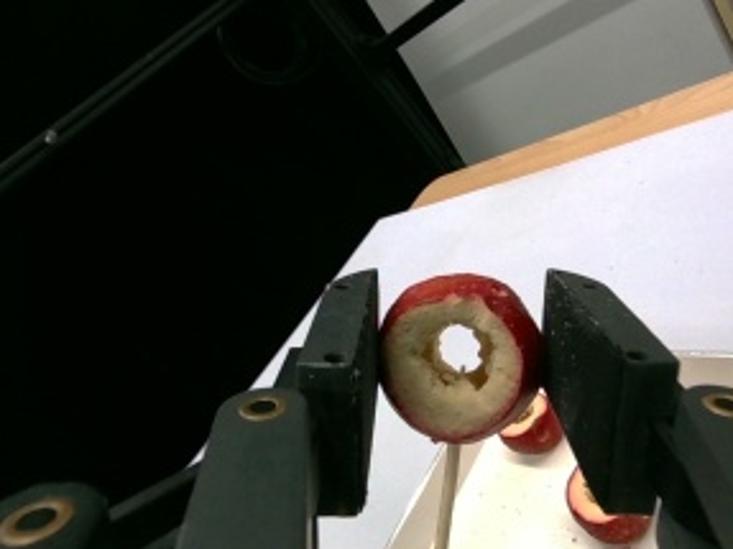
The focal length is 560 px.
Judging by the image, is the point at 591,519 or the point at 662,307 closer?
the point at 591,519

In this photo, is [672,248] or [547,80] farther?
[547,80]

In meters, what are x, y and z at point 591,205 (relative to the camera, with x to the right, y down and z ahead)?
(0.157, -0.048, 0.374)

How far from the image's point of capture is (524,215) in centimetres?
43.1

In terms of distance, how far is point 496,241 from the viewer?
0.434m

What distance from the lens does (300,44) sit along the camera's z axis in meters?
1.418

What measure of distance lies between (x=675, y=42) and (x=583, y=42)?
22.9 centimetres

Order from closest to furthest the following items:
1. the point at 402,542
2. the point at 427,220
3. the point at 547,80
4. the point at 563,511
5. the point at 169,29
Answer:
the point at 563,511
the point at 402,542
the point at 427,220
the point at 169,29
the point at 547,80

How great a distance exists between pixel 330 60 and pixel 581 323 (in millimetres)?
1450

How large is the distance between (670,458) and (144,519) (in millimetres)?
61

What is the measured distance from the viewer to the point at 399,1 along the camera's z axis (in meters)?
1.575

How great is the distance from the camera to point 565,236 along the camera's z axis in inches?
14.52

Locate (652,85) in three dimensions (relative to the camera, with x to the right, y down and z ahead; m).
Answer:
(0.763, -0.504, 1.415)

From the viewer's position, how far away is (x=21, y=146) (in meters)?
1.103

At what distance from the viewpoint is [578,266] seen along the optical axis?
33.4cm

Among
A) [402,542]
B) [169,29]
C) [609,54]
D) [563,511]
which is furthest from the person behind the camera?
[609,54]

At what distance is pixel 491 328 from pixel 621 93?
1637 millimetres

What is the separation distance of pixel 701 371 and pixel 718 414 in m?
0.176

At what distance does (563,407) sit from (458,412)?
0.060ft

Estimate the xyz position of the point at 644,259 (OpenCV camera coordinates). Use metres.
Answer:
(0.156, -0.009, 0.297)

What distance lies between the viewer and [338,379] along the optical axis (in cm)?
6.9

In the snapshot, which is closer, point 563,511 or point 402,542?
point 563,511

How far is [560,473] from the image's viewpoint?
0.233 meters
